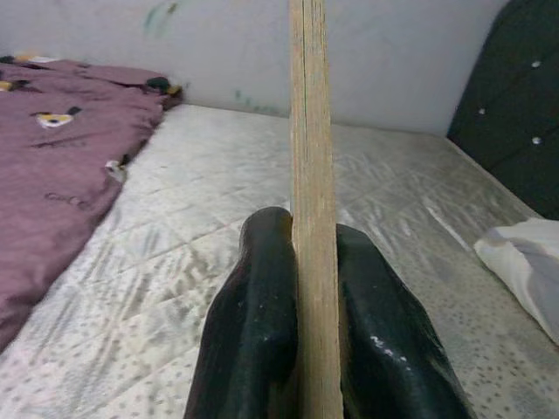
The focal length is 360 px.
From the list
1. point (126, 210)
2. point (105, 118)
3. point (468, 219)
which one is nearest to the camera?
point (126, 210)

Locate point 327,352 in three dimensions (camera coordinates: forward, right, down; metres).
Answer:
(0.065, 0.009, 0.026)

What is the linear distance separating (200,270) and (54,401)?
0.866ft

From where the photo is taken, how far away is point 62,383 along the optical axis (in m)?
0.424

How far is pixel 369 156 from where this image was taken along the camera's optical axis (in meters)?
1.142

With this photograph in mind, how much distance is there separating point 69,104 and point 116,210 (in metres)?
0.524

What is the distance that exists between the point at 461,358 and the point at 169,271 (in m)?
0.483

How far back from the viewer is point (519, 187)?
41.02 inches

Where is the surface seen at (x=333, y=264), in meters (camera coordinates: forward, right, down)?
(0.070, 0.010, 0.011)

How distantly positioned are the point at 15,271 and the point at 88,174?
29.4cm

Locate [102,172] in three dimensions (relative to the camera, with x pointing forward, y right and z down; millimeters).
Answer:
(776, -386, -78)

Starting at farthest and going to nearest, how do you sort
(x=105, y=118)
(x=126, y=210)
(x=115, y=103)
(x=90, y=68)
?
(x=90, y=68) → (x=115, y=103) → (x=105, y=118) → (x=126, y=210)

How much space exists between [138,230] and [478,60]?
50.13 inches

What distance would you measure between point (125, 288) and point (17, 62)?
1.048 m

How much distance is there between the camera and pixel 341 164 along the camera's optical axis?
3.475 ft

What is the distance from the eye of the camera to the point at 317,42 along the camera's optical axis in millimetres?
90

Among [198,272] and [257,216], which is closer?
[257,216]

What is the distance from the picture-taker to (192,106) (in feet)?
4.211

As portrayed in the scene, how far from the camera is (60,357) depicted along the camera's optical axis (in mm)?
450

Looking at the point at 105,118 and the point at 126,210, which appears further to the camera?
the point at 105,118

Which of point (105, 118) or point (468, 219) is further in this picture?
point (105, 118)

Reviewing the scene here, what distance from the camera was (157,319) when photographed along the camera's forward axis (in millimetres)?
518

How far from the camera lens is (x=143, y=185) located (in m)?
0.811
